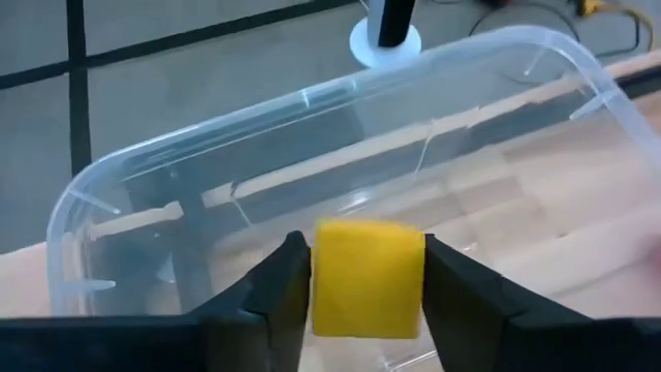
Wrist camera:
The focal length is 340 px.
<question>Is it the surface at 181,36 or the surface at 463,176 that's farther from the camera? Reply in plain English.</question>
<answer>In this photo, of the surface at 181,36 and the surface at 463,176, the more distant one is the surface at 181,36.</answer>
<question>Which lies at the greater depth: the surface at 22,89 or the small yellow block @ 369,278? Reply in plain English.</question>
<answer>Checking the surface at 22,89 against the small yellow block @ 369,278, the farther from the camera turns out to be the surface at 22,89.</answer>
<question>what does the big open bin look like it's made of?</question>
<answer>clear plastic</answer>
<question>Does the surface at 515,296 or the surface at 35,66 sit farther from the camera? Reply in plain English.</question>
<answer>From the camera's viewpoint, the farther of the surface at 515,296 and the surface at 35,66 is the surface at 35,66.</answer>
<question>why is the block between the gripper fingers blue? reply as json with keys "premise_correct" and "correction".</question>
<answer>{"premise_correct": false, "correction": "the block between the gripper fingers is yellow, not blue"}</answer>
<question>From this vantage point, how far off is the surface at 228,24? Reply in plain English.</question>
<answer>The estimated depth of the surface at 228,24 from the camera is 144.3 cm.</answer>
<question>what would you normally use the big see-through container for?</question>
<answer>it's normally used for storing or carrying things.</answer>
